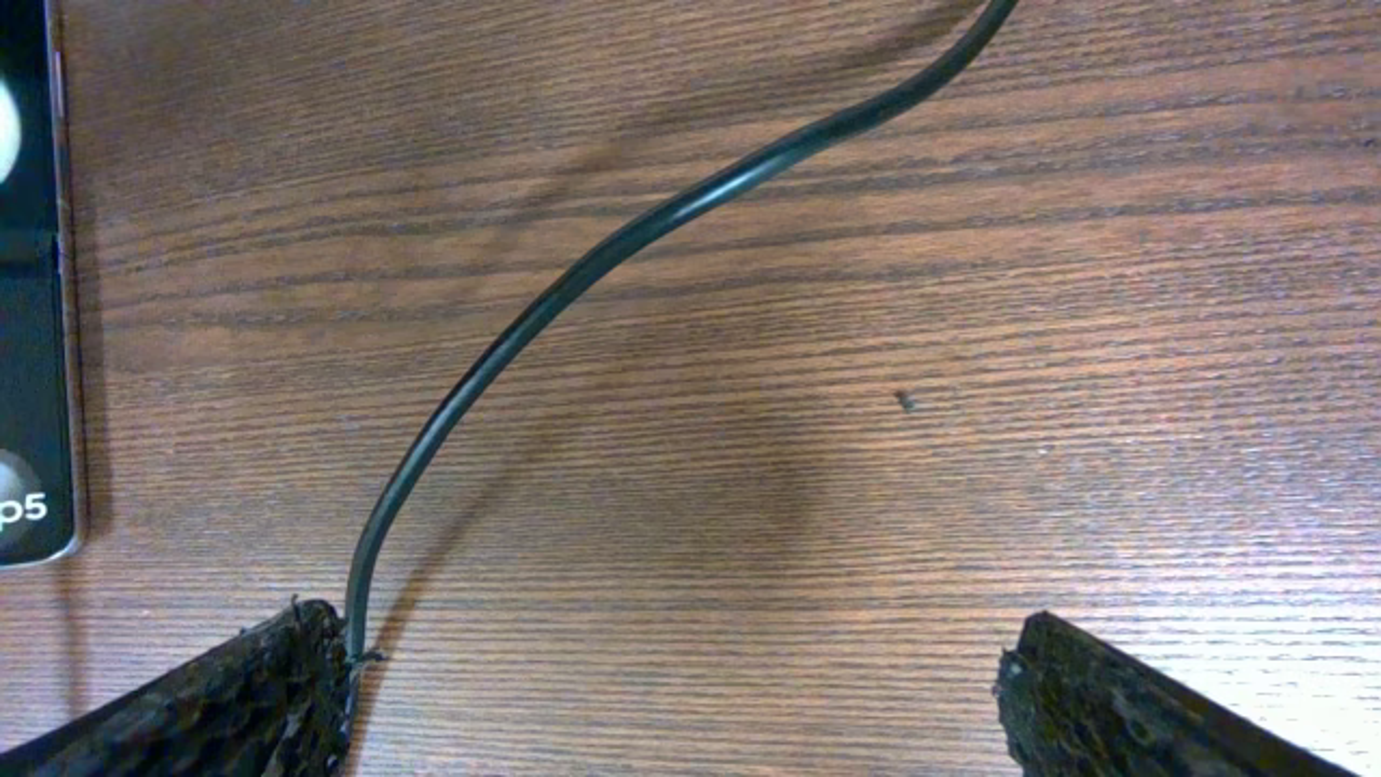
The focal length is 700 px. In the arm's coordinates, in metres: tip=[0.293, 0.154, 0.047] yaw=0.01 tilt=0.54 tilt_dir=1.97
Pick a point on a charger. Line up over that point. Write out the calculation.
Charger: at (588, 273)
Where the gripper would land: (743, 567)
Error right in the picture ≈ -0.033 m
Error up in the picture ≈ 0.064 m
Picture right, in the arm's axes = (cos(yaw), sin(yaw)) = (cos(0.01), sin(0.01)) = (1.000, 0.010)
Picture up, in the arm's axes = (-sin(yaw), cos(yaw)) = (-0.010, 1.000)
Move = error right × picture right + error up × picture up = -0.033 × (1.000, 0.010) + 0.064 × (-0.010, 1.000) = (-0.034, 0.064) m
New position = tip + move = (0.293, 0.154) + (-0.034, 0.064) = (0.259, 0.218) m
Distance to move = √((-0.034)² + 0.064²) = 0.072 m
Lined up before moving (within 0.02 m)? 0.072 ≥ 0.02, so no
